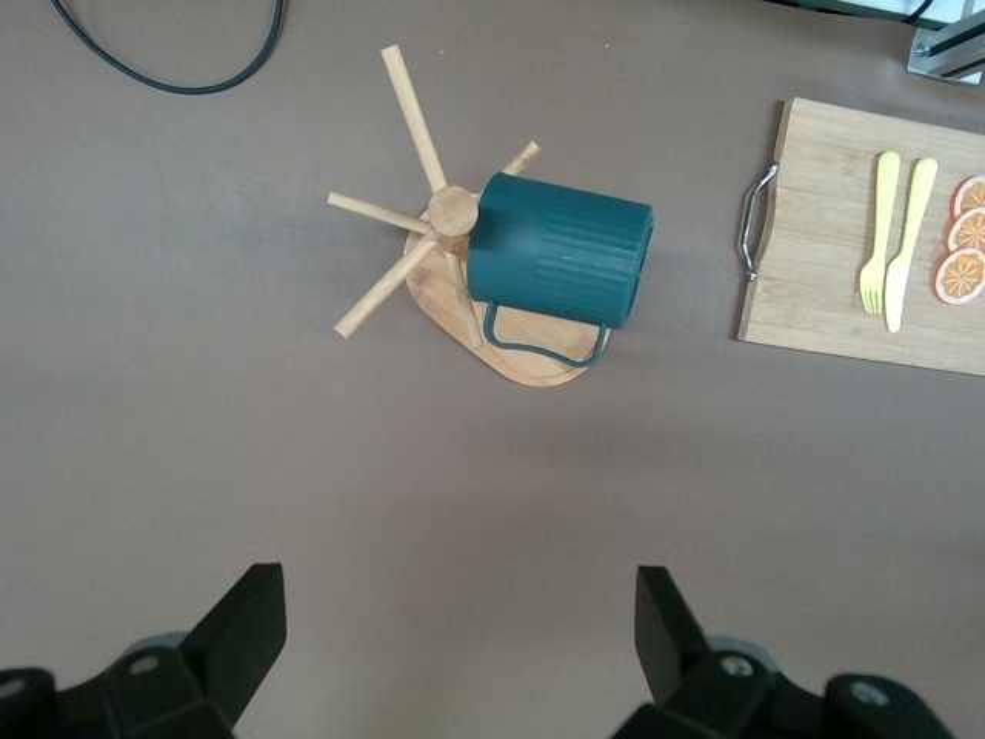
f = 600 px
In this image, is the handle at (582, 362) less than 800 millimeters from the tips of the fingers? Yep
